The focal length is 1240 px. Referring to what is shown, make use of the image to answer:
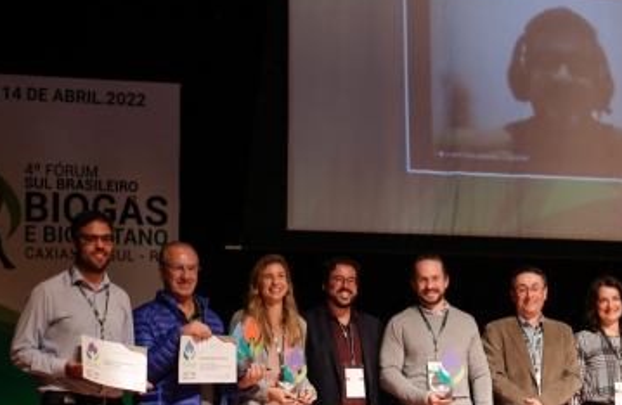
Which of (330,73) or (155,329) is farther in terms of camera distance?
(330,73)

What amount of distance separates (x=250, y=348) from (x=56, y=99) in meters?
2.00

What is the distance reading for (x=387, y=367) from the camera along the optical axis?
4.83m

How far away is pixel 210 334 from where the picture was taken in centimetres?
438

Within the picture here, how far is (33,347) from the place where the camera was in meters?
4.22

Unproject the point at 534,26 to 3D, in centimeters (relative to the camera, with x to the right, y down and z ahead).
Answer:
(102, -80, 560)

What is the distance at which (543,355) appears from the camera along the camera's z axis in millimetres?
5083

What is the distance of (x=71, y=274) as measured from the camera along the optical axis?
14.4 ft

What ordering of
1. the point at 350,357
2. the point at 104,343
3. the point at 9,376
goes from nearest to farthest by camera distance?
the point at 104,343, the point at 350,357, the point at 9,376

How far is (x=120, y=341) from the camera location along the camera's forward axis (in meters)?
4.36

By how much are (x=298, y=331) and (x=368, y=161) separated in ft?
3.21

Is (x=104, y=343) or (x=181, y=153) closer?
(x=104, y=343)

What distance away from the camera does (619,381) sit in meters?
5.21

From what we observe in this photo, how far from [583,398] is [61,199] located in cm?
259

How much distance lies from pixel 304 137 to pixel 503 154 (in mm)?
891

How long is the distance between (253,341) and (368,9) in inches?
67.8

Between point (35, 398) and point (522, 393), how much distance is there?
2277 mm

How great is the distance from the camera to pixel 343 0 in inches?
217

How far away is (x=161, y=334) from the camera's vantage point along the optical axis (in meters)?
4.48

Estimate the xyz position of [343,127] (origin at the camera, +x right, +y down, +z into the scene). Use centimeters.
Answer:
(14, -33, 541)

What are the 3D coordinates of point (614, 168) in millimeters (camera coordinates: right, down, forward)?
(1383, -157, 5567)

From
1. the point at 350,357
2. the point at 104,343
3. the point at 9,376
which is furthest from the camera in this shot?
the point at 9,376

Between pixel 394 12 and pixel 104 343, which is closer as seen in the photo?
pixel 104 343
